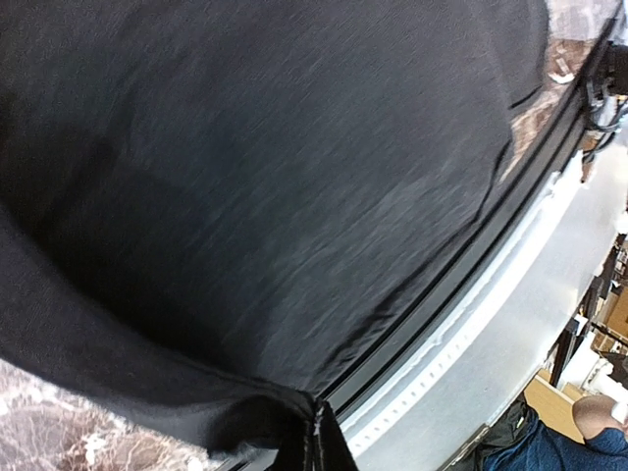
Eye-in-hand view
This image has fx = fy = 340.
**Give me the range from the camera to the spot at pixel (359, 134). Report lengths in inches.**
~5.2 in

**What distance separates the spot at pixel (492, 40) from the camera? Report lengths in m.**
~0.147 m

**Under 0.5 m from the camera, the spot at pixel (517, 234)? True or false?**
True

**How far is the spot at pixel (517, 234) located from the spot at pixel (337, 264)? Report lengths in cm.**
~18.3 cm

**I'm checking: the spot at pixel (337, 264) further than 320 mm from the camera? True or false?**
False

